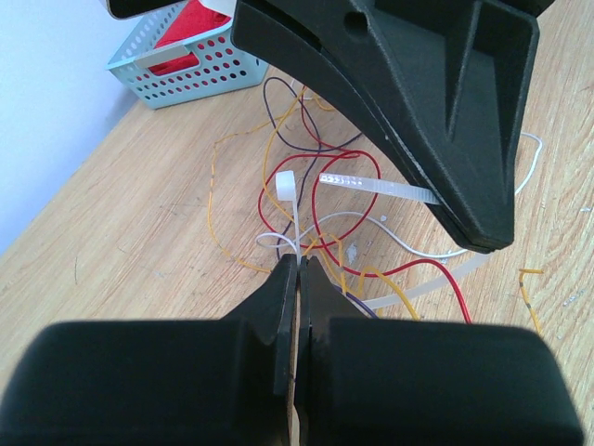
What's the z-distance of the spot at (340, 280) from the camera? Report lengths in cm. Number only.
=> 25.7
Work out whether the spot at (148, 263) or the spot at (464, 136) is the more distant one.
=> spot at (148, 263)
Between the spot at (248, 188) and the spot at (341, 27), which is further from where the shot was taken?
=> spot at (248, 188)
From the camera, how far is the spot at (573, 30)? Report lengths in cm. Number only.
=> 29.6
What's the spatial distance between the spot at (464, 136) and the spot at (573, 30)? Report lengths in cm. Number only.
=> 29.4
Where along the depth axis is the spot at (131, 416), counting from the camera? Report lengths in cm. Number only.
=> 2.9
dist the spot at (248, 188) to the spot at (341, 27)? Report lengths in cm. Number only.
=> 25.7
